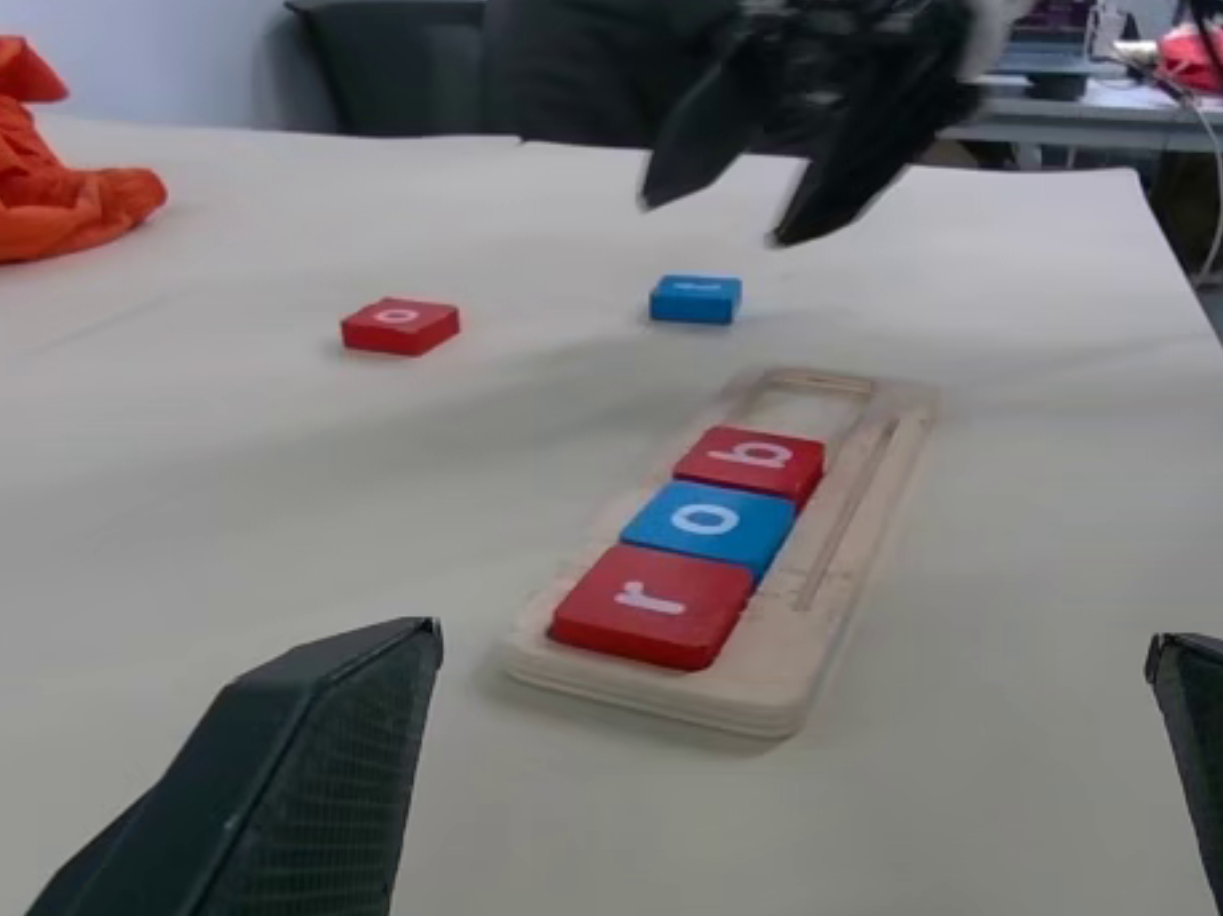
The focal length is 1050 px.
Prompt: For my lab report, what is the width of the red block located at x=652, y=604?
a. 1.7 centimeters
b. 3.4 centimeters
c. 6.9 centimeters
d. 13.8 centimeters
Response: b

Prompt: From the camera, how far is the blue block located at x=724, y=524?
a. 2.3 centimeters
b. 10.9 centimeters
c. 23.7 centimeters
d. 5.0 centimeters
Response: c

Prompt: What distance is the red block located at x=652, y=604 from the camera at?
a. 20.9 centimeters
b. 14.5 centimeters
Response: a

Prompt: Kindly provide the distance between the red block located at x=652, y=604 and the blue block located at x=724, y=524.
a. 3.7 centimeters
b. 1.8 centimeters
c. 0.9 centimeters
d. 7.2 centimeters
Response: a

